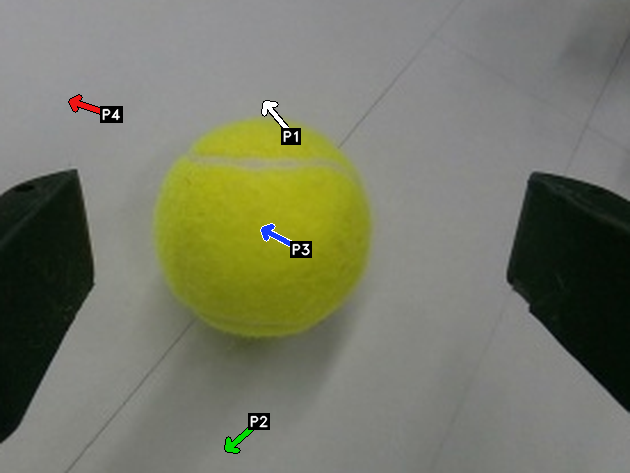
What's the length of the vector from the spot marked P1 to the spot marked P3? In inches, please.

4.5

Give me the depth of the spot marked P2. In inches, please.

5.9

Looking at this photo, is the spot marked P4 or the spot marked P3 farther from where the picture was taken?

spot marked P4

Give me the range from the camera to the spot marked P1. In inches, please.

8.7

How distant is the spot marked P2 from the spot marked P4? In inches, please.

5.9

